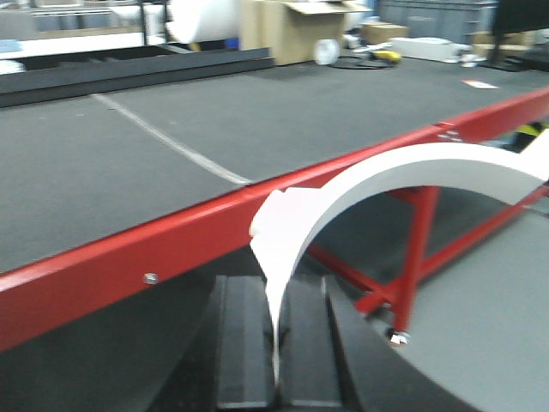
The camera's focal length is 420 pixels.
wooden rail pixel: Not visible
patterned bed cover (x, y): Not found
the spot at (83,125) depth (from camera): 0.97 m
